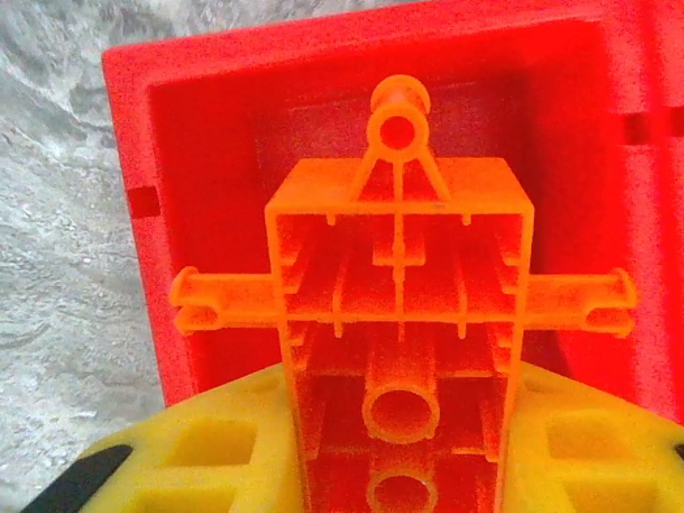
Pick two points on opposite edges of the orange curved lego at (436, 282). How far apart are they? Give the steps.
True size: about 4.5 cm
Endpoints: (298, 432), (523, 189)
Size in the image = sqrt((523 - 298)^2 + (432 - 189)^2) = 331 px
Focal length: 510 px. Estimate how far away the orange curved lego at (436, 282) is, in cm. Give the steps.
Depth = focal length * true size / size in the image = 510 * 4.5 / 331 = 6.9 cm
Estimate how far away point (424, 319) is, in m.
0.063
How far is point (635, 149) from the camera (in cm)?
11.5
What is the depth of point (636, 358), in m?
0.120
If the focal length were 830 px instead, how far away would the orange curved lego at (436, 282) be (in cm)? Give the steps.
Depth = focal length * true size / size in the image = 830 * 4.5 / 331 = 11.3 cm
